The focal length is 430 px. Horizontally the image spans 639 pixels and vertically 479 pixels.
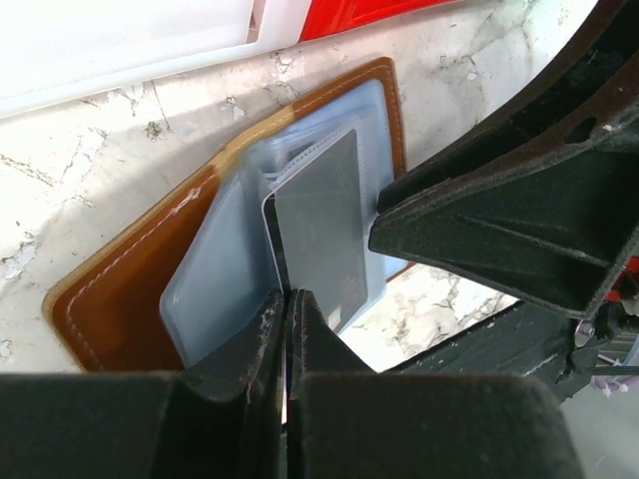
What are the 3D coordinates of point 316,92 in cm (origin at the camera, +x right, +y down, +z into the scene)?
(-0.1, -5.6, 16.4)

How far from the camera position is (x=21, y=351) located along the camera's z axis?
5.48 inches

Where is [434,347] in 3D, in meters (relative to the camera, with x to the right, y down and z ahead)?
(0.071, 0.066, 0.265)

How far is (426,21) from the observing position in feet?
0.630

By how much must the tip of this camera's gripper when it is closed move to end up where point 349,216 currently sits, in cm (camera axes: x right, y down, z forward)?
(2.1, -2.9, 1.6)

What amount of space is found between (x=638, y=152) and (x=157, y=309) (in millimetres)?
157

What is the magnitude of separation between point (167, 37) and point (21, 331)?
10.5 centimetres

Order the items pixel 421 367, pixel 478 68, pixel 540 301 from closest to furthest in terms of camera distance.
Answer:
pixel 540 301, pixel 478 68, pixel 421 367

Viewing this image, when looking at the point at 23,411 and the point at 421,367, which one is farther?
the point at 421,367

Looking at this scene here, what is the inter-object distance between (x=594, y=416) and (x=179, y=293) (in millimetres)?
475

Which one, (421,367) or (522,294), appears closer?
(522,294)

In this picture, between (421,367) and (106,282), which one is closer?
(106,282)

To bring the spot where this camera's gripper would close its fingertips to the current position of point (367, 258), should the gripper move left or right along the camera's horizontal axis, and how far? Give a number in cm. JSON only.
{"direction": "right", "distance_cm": 3.0}

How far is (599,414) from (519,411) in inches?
20.52

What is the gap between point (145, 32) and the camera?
101mm

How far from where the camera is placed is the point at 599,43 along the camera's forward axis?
0.137 m

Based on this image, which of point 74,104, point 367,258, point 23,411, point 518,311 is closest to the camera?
point 23,411

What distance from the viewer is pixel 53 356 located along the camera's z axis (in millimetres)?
145

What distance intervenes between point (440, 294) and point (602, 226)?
0.122 m

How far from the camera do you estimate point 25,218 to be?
0.130 meters

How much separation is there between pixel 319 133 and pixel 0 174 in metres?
0.098

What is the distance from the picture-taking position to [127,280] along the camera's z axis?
0.475 ft

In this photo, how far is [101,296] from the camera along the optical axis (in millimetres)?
142

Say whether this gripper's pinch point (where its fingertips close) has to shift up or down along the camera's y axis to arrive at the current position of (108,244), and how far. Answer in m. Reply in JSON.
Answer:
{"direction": "up", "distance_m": 0.019}

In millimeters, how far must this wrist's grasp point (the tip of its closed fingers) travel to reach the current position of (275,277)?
11

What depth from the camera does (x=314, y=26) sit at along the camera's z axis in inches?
4.93

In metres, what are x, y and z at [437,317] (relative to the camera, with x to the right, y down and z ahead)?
(0.070, 0.046, 0.255)
